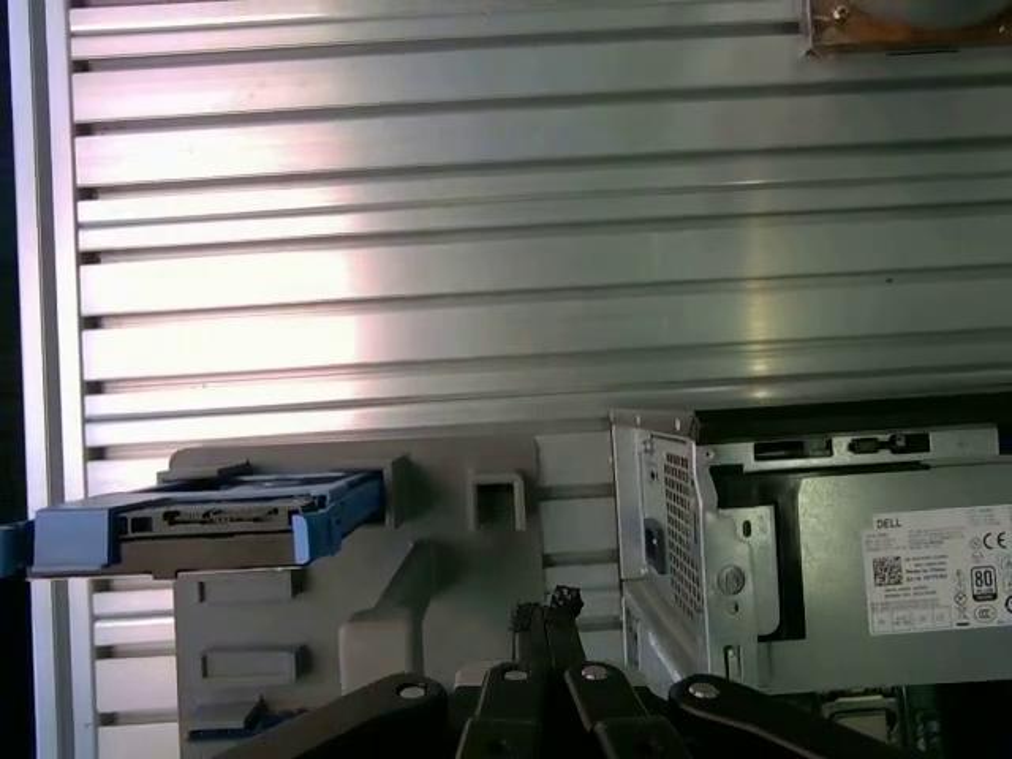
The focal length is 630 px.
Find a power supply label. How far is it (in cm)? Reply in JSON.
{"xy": [936, 565], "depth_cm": 21.7}
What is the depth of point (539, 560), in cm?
36.8
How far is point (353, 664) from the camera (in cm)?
22.8
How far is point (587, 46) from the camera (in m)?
0.379
